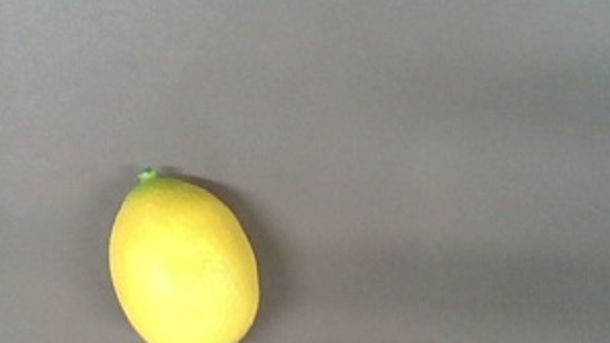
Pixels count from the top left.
Input: Tell me how far into the scene the lemon at (185, 282) sits, measured from the camera. A rough figure will do.
Output: 348 mm
Input: Would you mind estimating how wide the lemon at (185, 282) is? A rough figure will do.
Output: 73 mm
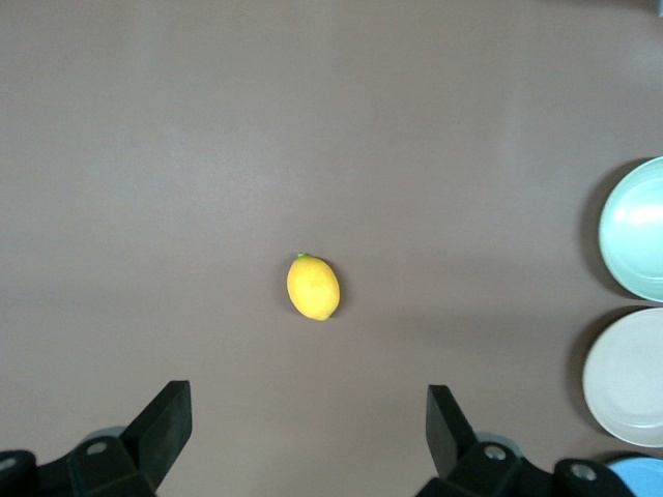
Input: Tell me how far into the scene the mint green plate at (632, 217) sits, measured from the camera. A rough figure will do.
Output: 545 mm
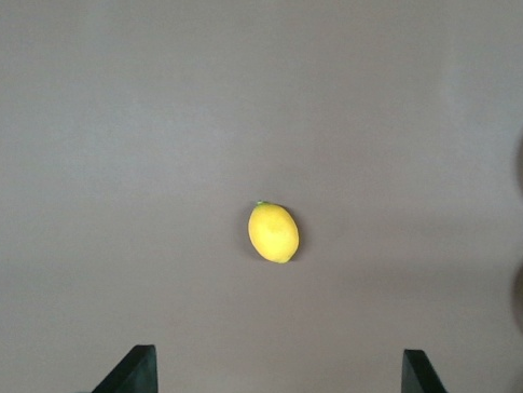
Input: Tell me how far into the scene the lemon at (273, 231) sits, measured from the camera. A rough figure will do.
Output: 578 mm
